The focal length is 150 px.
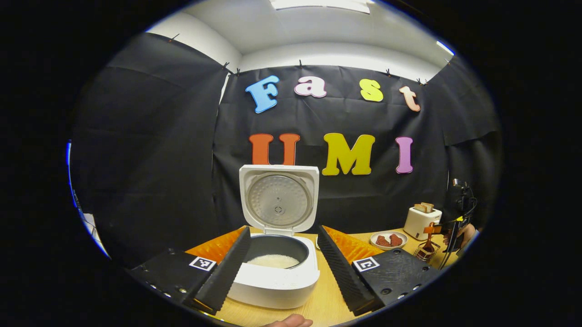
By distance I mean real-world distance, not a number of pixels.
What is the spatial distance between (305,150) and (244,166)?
19.94 inches

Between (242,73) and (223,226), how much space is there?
1.339 m

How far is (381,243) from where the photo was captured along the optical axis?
17.43 inches

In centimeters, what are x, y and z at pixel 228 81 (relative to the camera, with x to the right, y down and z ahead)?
(-49.0, -78.6, 90.2)

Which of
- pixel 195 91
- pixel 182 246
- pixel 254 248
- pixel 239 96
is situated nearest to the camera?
pixel 254 248

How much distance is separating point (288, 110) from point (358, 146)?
496 mm

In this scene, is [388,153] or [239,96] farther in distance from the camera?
[239,96]

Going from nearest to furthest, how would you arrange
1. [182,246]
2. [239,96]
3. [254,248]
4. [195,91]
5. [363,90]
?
[254,248], [182,246], [195,91], [363,90], [239,96]

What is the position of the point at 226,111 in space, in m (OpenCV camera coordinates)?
(-0.442, -0.441, 0.874)

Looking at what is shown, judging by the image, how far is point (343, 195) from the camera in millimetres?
808

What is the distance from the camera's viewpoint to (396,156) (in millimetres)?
733

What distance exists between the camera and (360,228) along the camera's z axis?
76.9 cm

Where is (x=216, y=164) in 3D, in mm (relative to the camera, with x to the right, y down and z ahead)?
(-481, -16, 865)

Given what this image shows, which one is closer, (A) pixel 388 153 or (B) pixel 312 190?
(B) pixel 312 190

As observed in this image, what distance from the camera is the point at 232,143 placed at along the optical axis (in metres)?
0.862

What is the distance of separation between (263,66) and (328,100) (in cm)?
66.0

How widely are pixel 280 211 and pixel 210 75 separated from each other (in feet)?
3.553

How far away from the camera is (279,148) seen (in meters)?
0.839

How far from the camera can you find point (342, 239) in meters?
0.105

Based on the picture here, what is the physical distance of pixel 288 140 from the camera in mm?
834

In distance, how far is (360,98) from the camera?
0.774m

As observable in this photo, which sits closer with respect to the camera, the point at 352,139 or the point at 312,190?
the point at 312,190

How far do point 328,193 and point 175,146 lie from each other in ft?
3.020
